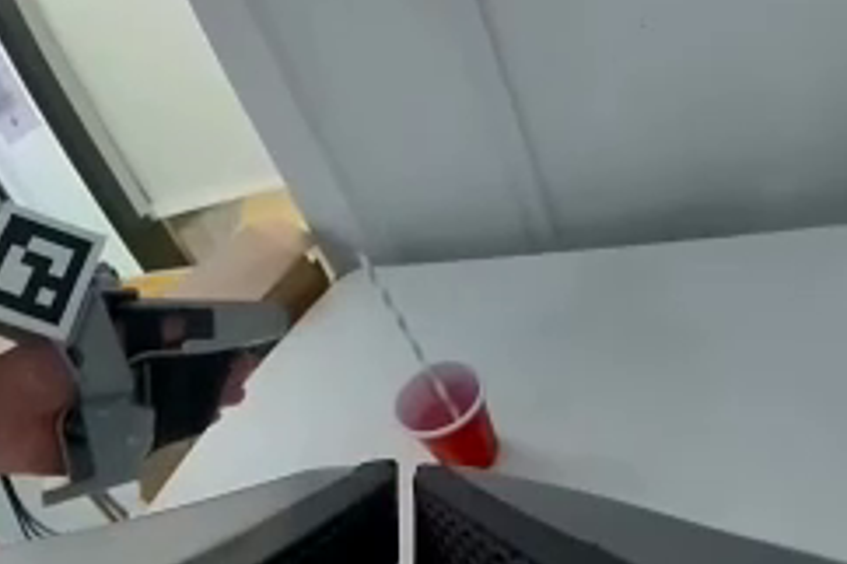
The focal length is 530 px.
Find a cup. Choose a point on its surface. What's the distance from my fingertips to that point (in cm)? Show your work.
Where the fingertips would meet: pixel (377, 457), depth ≈ 10.7 cm
Cup: pixel (446, 408), depth ≈ 40.1 cm
Ahead = object depth - fingertip depth = 40.1 - 10.7 = 29.4 cm
Right of the fingertips ≈ 3.5 cm
Down from the fingertips ≈ 10.4 cm
Total distance = √(ahead² + right² + down²) = √(29.4² + 3.5² + 10.4²) = 31.4 cm
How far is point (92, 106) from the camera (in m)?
1.342
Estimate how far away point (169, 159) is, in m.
1.336
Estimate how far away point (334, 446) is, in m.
0.483
